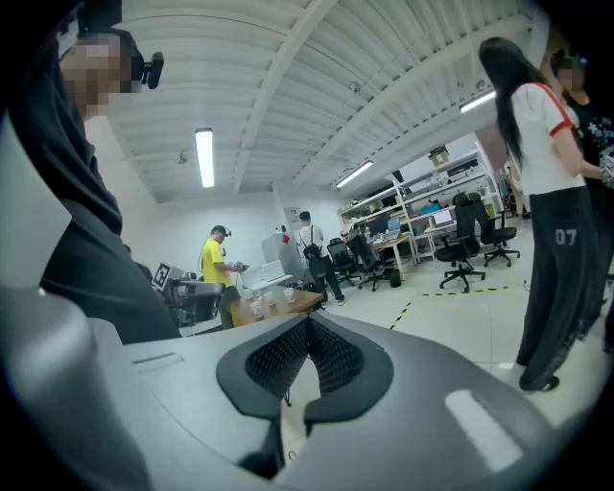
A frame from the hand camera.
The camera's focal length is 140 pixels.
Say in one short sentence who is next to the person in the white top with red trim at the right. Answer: A person in dark clothing is next to the person in the white top.
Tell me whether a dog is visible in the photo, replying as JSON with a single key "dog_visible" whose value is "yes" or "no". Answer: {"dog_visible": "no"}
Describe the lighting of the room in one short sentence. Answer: The room is brightly lit by long tube-style lights on the ceiling.
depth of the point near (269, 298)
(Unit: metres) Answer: 1.03
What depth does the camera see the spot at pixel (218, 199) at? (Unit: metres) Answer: 2.72
